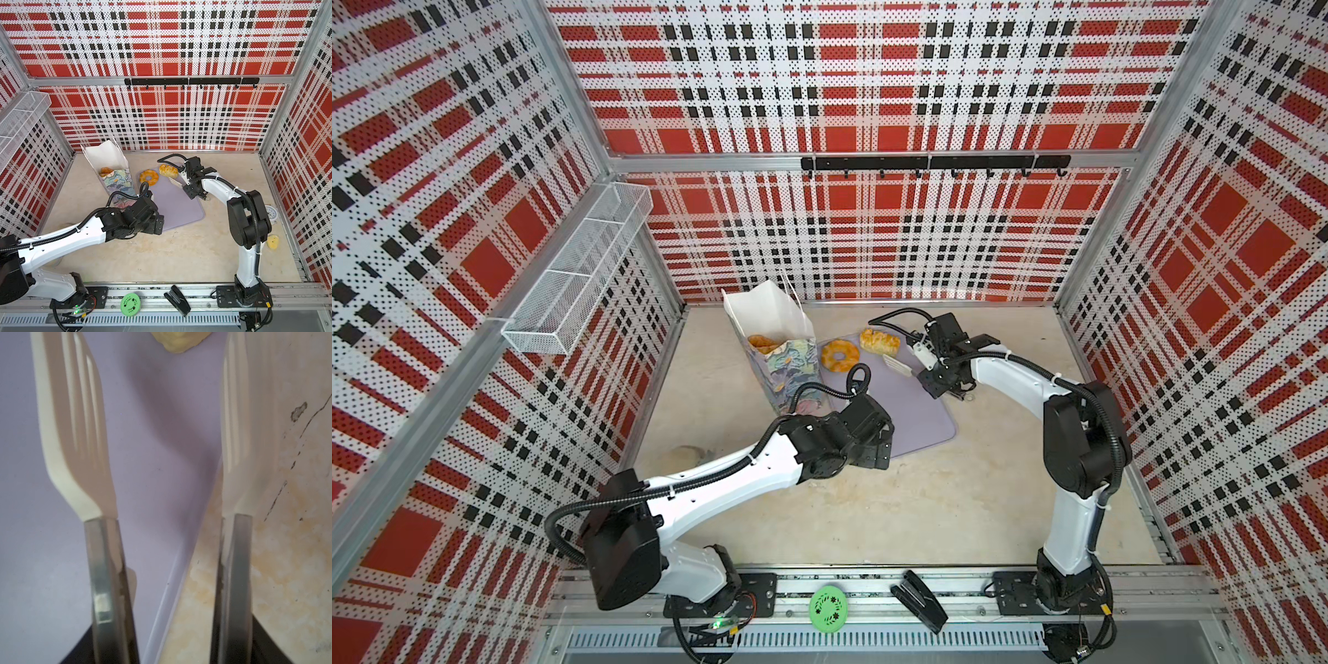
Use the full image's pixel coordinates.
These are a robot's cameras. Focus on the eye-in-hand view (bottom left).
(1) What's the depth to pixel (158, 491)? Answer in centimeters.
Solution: Estimated at 15.0 cm.
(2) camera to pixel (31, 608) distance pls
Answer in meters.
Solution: 0.146 m from the camera.
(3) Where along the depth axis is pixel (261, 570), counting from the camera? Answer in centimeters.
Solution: The camera is 17.8 cm from pixel (261, 570).
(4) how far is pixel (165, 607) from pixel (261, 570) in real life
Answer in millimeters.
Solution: I get 97 mm.
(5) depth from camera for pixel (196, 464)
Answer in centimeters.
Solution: 15.3 cm or so.
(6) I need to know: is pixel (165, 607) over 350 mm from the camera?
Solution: No.
